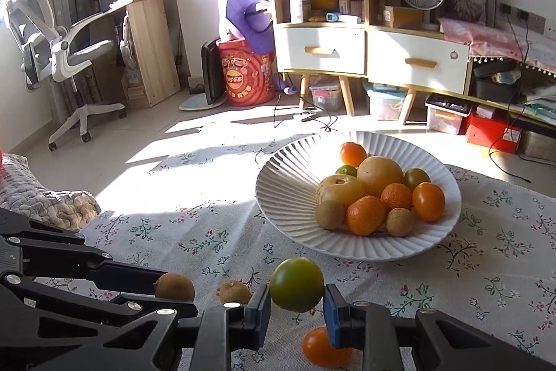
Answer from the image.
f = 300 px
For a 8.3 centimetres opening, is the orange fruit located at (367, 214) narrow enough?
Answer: Yes.
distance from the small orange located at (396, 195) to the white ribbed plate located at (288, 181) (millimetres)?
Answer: 117 millimetres.
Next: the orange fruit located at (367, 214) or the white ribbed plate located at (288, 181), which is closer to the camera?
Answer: The orange fruit.
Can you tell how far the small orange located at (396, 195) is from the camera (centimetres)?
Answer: 26.5 centimetres.
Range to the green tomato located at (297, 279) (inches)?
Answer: 5.6 inches.
